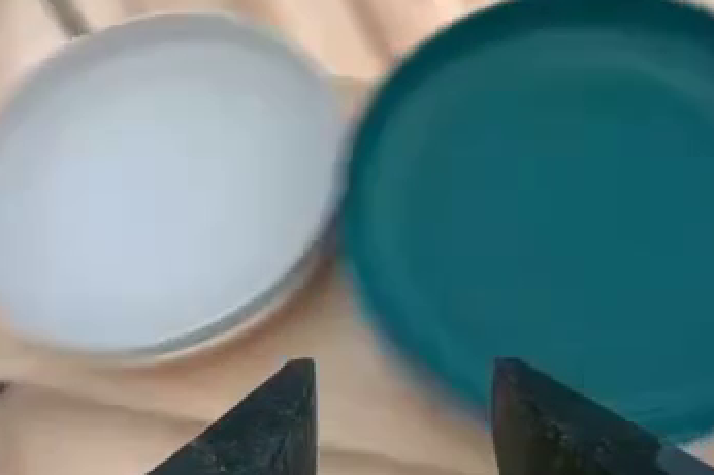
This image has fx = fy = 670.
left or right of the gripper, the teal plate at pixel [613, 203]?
Should be right.
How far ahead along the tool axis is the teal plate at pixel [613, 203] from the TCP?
I'd say 6.8 inches.
